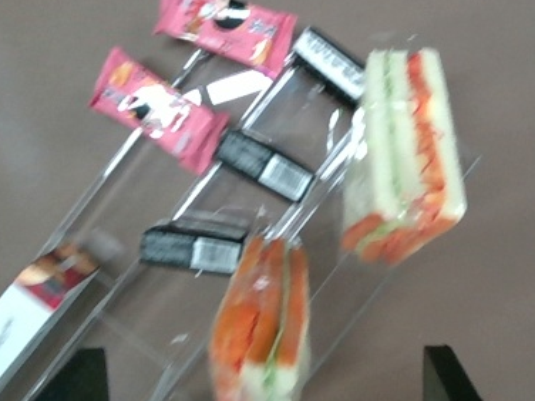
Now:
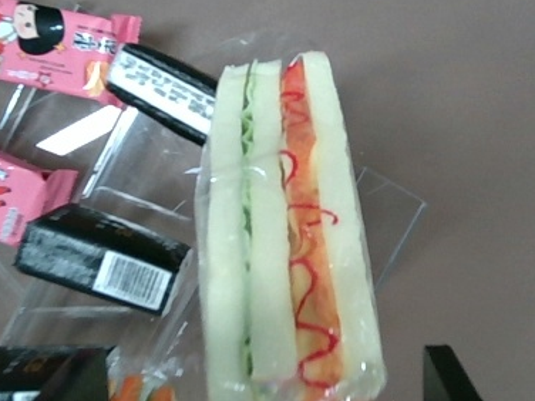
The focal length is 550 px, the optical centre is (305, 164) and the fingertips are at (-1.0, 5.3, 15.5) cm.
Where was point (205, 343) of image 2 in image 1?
[369, 182]
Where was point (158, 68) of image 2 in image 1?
[328, 45]
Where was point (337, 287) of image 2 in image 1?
[442, 166]
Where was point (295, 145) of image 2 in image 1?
[418, 97]
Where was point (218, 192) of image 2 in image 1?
[375, 113]
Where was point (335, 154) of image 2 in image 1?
[442, 104]
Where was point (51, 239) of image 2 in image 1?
[239, 143]
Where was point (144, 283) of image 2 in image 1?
[291, 182]
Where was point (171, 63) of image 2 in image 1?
[333, 44]
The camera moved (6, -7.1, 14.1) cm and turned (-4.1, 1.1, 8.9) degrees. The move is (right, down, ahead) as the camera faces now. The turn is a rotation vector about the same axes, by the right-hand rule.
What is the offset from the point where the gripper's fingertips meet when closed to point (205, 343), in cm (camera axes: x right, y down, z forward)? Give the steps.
Same point in image 1: (369, 182)
Lens distortion: small
With the camera's turn undone = (369, 182) rotated by (4.1, -1.1, -8.9) degrees = (357, 133)
Parallax in y = 133 - 343 = -210 px
Pixels from centre = 133 - 164 = -31 px
Depth = (focal length * move down - pixels from centre * move ahead) / parallax = (550 * (-7.1) - (-31) * 14.1) / (-210) = (-3905 - (-437.1)) / (-210) = -3467.9 / (-210) = 16.5 cm
Right of the camera = (x - centre x) * depth / focal length = (205 - 305) * 16.5 / 550 = -3.0 cm
Down from the camera = (y - centre y) * depth / focal length = (343 - 164) * 16.5 / 550 = 5.4 cm
From the fingertips = (right, down, depth) - fingertips = (-3.0, 5.4, 16.5) - (-1.0, 5.3, 15.5) = (-2.0, 0.1, 1.0) cm
Is that point where the fingertips would close? maybe
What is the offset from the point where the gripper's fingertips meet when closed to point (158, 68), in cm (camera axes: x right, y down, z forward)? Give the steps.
Same point in image 1: (328, 45)
Lens distortion: small
With the camera's turn undone = (328, 45) rotated by (4.1, -1.1, -8.9) degrees = (296, 2)
Parallax in x = 296 - 158 = 138 px
Pixels from centre = 296 - 305 = -9 px
Depth = (focal length * move right - pixels from centre * move ahead) / parallax = (550 * 6 - (-9) * 14.1) / 138 = (3300 - (-126.9)) / 138 = 3426.9 / 138 = 24.8 cm
Right of the camera = (x - centre x) * depth / focal length = (158 - 305) * 24.8 / 550 = -6.6 cm
Down from the camera = (y - centre y) * depth / focal length = (68 - 164) * 24.8 / 550 = -4.3 cm
From the fingertips = (right, down, depth) - fingertips = (-6.6, -4.3, 24.8) - (-1.0, 5.3, 15.5) = (-5.6, -9.6, 9.3) cm
Is that point where the fingertips would close? no
